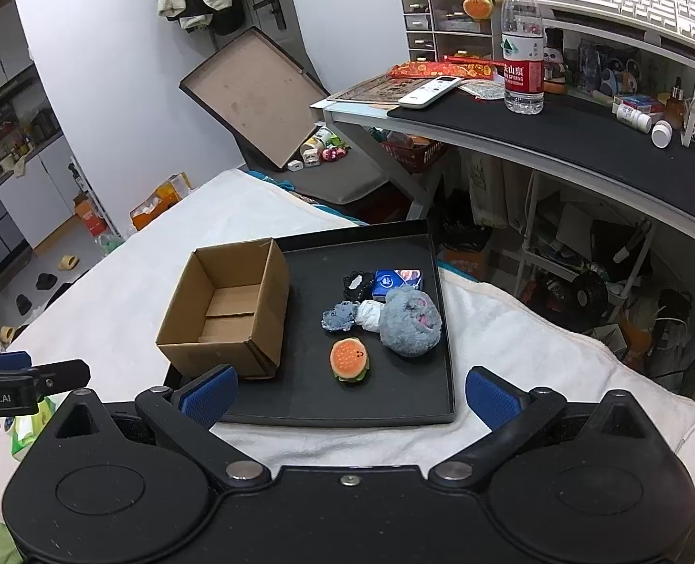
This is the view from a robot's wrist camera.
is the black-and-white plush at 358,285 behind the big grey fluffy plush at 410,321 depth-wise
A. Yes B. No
A
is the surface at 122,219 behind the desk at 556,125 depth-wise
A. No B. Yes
B
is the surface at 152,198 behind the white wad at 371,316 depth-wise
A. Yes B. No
A
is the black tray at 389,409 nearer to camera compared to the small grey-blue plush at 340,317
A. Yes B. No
A
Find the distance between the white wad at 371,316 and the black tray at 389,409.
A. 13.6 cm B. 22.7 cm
A
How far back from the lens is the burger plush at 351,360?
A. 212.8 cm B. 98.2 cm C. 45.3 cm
C
